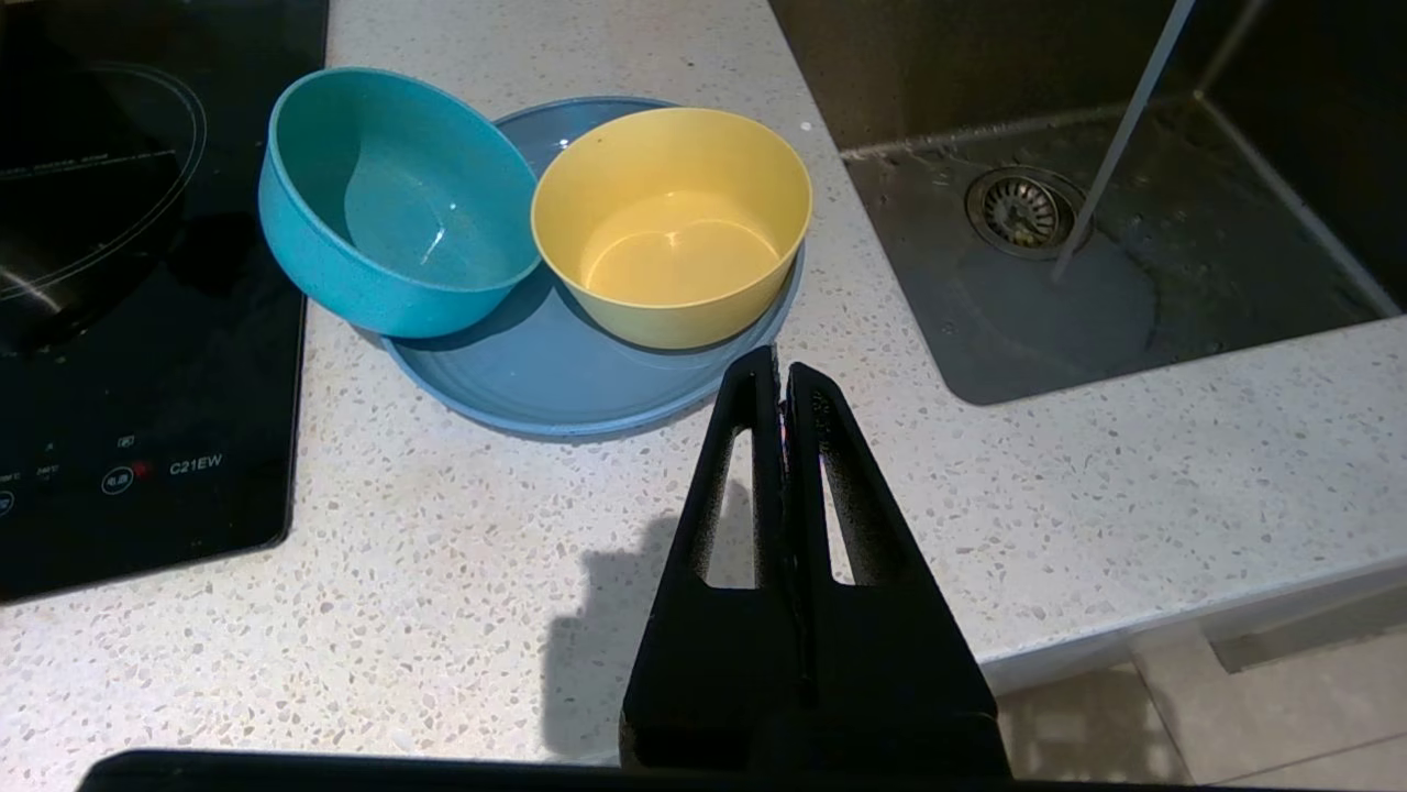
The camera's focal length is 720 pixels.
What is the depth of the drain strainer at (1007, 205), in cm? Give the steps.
True size: about 8.9 cm
Endpoints: (967, 192), (1070, 226)
Apparent size = sqrt((1070 - 967)^2 + (226 - 192)^2) = 108 px
Depth = focal length * true size / apparent size = 720 * 8.9 / 108 = 59.3 cm
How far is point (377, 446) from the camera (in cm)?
30.8
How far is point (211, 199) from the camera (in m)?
0.378
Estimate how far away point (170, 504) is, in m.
0.294
